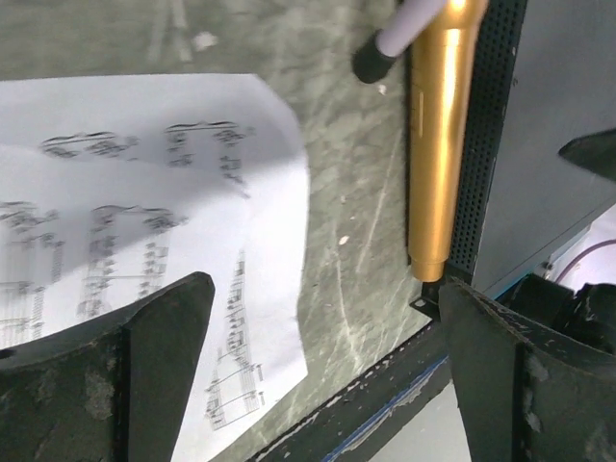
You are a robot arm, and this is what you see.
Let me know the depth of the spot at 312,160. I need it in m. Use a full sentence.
In camera coordinates, the spot at 312,160 has a depth of 0.227 m.
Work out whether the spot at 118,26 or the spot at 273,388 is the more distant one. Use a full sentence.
Of the spot at 118,26 and the spot at 273,388, the more distant from the viewpoint is the spot at 273,388.
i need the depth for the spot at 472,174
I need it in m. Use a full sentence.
The depth of the spot at 472,174 is 0.290 m.
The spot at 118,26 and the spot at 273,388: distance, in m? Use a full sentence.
distance from the spot at 118,26 to the spot at 273,388 is roughly 0.207 m
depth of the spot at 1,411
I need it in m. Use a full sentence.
The estimated depth of the spot at 1,411 from the camera is 0.061 m.
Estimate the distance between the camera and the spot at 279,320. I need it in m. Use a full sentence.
Relative to the camera, the spot at 279,320 sits at a depth of 0.245 m.
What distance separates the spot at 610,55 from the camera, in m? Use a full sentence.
The scene depth at the spot at 610,55 is 0.351 m.
